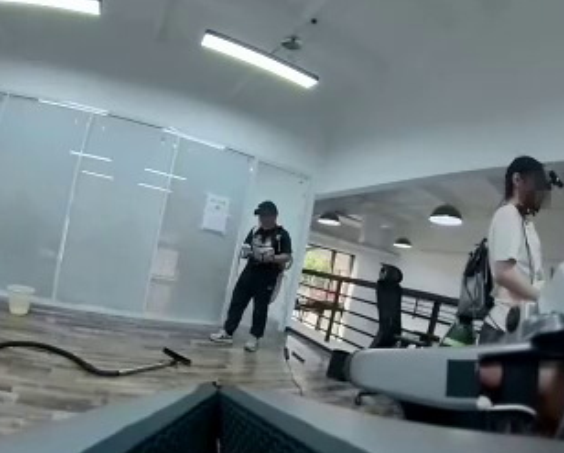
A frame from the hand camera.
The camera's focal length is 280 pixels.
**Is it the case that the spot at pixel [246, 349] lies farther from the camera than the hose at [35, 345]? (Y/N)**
Y

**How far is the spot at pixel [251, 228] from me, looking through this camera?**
3.45 m

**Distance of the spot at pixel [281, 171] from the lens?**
4.02 m

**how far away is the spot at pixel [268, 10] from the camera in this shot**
2.69 m

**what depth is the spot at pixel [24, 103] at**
2.23 m

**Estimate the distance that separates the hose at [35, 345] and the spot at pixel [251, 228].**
2.63 m

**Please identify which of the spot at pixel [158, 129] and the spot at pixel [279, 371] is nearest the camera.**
the spot at pixel [279, 371]

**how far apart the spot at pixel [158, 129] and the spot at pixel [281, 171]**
1.79 m

